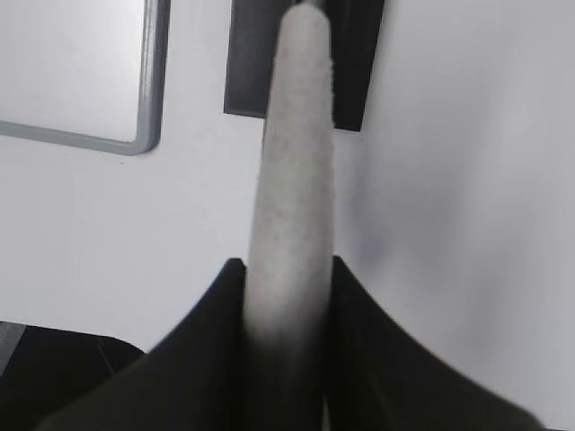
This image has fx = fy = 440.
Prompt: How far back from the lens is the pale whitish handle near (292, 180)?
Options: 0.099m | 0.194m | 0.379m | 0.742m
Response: 0.099m

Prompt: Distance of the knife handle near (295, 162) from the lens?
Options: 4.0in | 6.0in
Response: 4.0in

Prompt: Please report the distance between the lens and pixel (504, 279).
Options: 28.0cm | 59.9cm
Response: 28.0cm

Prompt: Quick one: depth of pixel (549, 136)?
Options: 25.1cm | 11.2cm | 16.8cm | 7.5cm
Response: 25.1cm

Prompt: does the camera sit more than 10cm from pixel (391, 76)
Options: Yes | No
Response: Yes

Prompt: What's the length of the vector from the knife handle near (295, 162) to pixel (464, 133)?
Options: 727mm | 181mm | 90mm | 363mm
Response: 181mm

